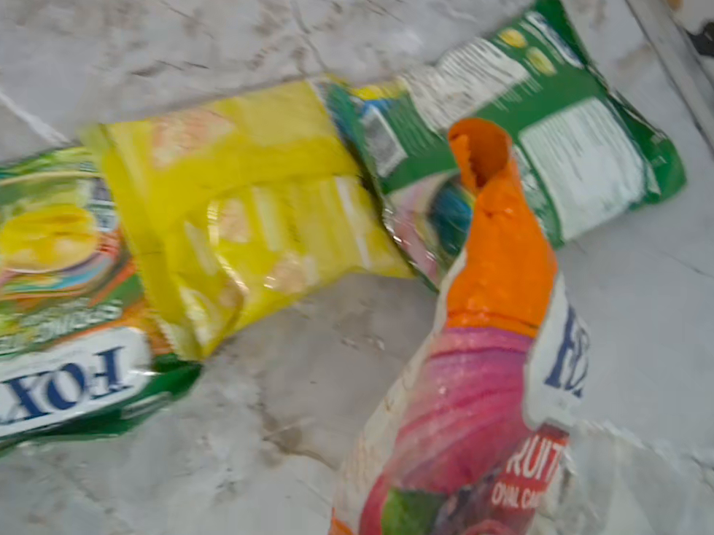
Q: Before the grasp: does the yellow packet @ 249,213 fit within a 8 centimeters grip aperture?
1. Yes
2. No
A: 2
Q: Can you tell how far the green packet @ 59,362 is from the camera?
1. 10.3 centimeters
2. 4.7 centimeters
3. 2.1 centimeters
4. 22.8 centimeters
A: 4
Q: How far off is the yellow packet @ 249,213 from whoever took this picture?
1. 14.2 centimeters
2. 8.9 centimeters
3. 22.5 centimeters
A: 3
